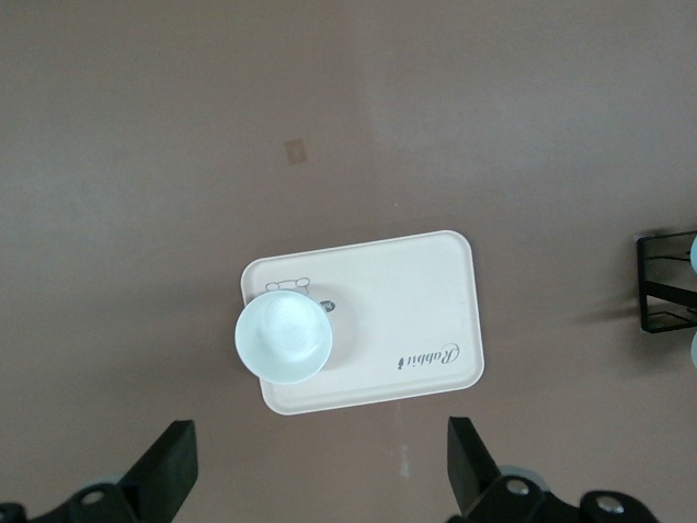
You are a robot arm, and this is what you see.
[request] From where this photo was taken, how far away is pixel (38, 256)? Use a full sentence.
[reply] Along the camera's viewing axis, pixel (38, 256) is 0.567 metres out.
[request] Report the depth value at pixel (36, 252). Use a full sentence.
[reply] The photo places pixel (36, 252) at a depth of 0.566 metres.
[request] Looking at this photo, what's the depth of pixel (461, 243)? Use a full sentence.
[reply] From the lens, pixel (461, 243) is about 0.562 metres away.
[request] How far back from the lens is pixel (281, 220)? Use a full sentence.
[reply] In camera coordinates, pixel (281, 220) has a depth of 0.560 metres.
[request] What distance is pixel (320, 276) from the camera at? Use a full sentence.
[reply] The depth of pixel (320, 276) is 0.569 metres.
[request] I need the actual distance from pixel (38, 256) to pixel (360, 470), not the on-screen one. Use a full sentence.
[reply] From pixel (38, 256) to pixel (360, 470) it is 0.532 metres.
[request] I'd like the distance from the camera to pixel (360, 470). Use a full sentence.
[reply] The estimated depth of pixel (360, 470) from the camera is 0.605 metres.
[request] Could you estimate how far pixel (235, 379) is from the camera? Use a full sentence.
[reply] Pixel (235, 379) is at a depth of 0.589 metres.
